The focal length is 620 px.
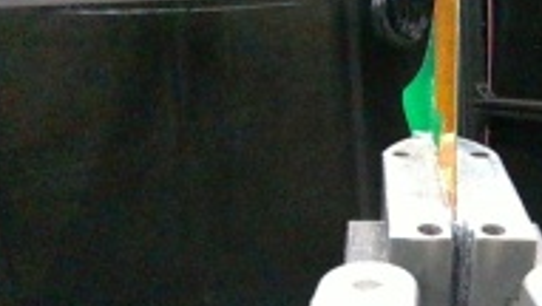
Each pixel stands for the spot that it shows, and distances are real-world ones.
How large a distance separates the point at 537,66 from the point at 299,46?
55.1 centimetres

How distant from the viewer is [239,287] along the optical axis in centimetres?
131.9

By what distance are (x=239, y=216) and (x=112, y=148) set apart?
0.29m

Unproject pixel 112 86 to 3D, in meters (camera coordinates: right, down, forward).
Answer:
(-0.276, -0.119, 1.171)

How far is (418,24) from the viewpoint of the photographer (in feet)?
4.74

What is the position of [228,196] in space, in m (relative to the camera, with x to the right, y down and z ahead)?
(-0.081, 0.089, 1.286)

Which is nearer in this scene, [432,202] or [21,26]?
[432,202]

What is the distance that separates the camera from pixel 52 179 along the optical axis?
3.769 feet

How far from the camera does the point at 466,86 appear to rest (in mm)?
1415

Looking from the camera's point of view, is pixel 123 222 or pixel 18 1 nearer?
pixel 18 1

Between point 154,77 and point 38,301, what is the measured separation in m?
0.45

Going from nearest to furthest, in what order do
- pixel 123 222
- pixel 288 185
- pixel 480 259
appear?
pixel 480 259 < pixel 123 222 < pixel 288 185

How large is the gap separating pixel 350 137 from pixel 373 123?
2.74 inches

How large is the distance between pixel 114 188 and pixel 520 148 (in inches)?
36.18

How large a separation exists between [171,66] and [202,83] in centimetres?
6.7

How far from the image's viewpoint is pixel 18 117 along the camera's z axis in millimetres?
1118

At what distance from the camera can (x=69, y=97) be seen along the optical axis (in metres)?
1.15

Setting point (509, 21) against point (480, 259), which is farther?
point (509, 21)

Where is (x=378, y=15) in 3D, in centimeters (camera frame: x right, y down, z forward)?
(24.7, -31.4, 139.3)

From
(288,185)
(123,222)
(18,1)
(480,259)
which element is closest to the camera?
(480,259)

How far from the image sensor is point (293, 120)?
4.376 feet

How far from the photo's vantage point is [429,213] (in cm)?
8.4

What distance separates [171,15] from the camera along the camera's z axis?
1198 mm
